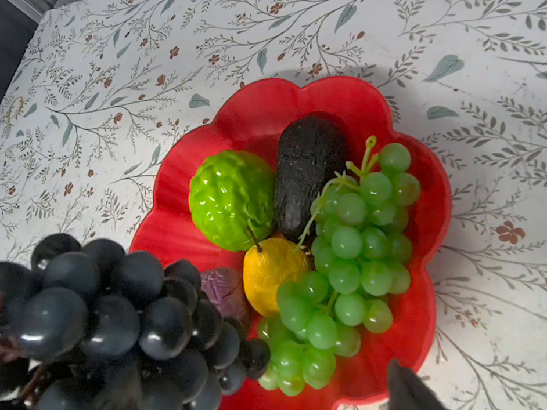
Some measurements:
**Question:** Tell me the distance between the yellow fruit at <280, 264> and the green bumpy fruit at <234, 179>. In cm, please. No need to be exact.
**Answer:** Just about 7 centimeters.

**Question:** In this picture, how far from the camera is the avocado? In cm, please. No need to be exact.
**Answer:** Roughly 28 centimeters.

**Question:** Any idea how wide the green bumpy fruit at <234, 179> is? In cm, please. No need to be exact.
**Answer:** Somewhere near 7 centimeters.

